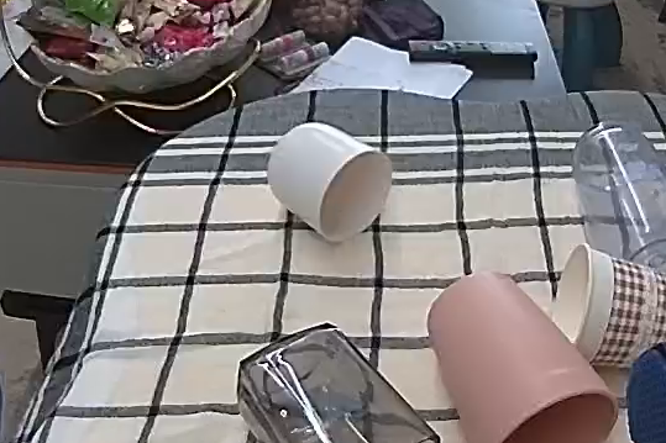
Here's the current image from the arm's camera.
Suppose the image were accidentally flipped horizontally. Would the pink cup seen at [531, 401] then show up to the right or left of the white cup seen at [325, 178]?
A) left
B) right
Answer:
A)
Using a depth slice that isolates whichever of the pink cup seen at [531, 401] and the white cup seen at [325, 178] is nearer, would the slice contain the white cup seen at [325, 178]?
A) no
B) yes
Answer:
A)
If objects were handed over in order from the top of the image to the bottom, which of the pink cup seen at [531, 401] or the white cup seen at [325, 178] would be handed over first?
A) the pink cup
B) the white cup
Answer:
B)
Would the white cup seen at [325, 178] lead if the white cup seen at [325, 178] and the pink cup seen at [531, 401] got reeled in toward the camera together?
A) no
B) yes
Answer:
A)
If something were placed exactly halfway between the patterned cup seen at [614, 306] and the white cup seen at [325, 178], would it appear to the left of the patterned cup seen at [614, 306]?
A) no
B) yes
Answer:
B)
